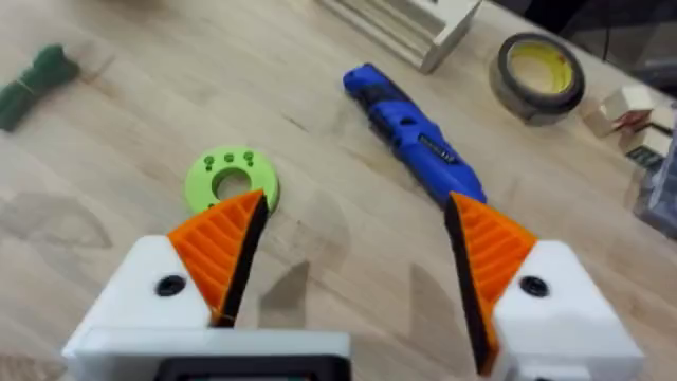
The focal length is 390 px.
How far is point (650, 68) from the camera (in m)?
1.567
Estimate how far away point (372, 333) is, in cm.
36.2
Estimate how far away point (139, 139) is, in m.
0.405
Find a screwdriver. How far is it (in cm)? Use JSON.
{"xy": [408, 133], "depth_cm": 39.9}
